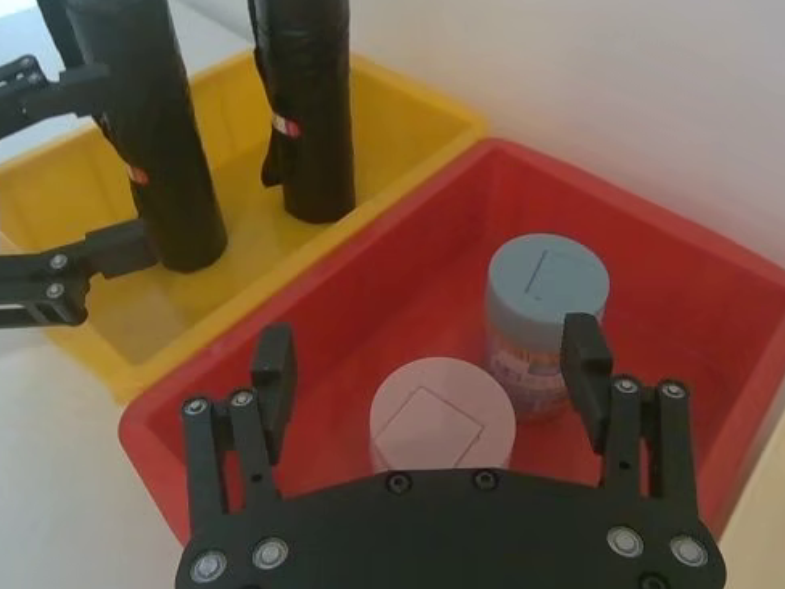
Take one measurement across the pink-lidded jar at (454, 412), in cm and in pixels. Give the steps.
Physical size ~ 4.8 cm
Endpoints: (371, 415), (514, 411)
Apparent size = sqrt((514 - 371)**2 + (415 - 411)**2) = 143 px
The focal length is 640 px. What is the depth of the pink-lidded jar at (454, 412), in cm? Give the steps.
Depth = focal length * physical size / apparent size = 640 * 4.8 / 143 = 21.5 cm
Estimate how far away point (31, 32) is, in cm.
57.9
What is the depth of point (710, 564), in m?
0.108
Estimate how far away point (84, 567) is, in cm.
25.1
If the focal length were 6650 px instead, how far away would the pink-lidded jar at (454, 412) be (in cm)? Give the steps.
Depth = focal length * physical size / apparent size = 6650 * 4.8 / 143 = 223.2 cm
